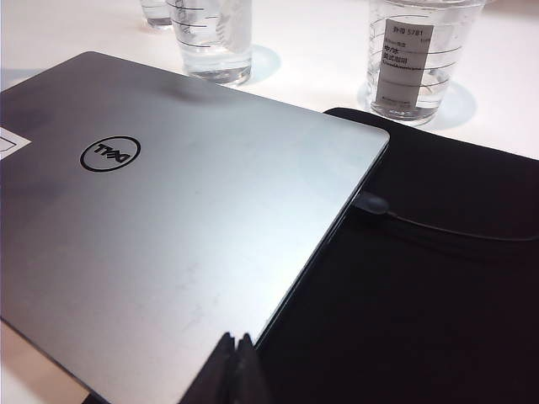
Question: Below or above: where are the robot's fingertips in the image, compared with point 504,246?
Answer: below

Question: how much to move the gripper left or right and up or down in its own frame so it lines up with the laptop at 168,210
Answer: 55 millimeters left; 39 millimeters down

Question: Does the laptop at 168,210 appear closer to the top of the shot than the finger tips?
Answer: yes

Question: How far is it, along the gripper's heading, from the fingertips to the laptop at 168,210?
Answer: 122 millimeters

